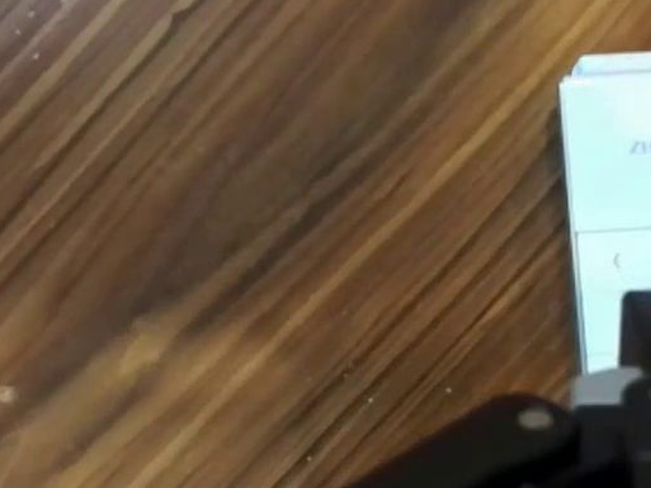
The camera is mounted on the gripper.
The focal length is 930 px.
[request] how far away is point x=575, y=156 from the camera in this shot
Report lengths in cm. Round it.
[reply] 21 cm, roughly.
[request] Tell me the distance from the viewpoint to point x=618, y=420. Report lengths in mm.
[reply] Depth: 119 mm.
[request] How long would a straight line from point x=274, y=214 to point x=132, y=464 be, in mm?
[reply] They're about 66 mm apart.
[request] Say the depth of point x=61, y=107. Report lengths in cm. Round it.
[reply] Roughly 24 cm from the viewpoint.
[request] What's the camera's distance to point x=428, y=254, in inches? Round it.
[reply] I'd say 9 in.
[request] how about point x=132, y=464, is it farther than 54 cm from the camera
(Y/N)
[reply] N
